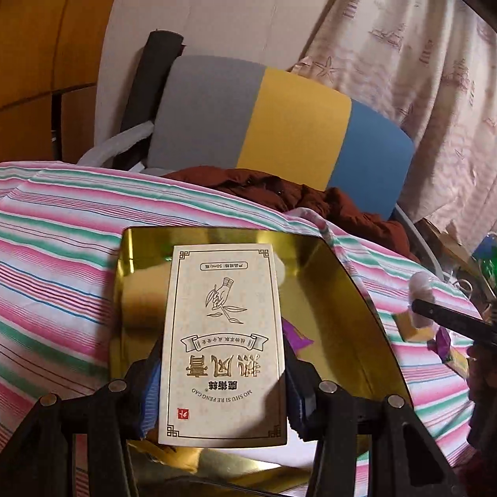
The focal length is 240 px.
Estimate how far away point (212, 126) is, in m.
0.831
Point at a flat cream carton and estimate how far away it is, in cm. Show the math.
Position in the image: (225, 346)
Edges: (162, 346), (283, 345)
Apparent span = sqrt((283 - 162)**2 + (346 - 345)**2) = 121 px
Real span ~ 5.1 cm
Distance = focal length * real span / apparent span = 240 * 5.1 / 121 = 10.1 cm
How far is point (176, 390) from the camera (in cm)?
8.8
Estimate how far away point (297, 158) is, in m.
0.853
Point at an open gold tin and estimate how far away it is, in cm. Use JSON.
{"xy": [353, 314], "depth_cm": 27.7}
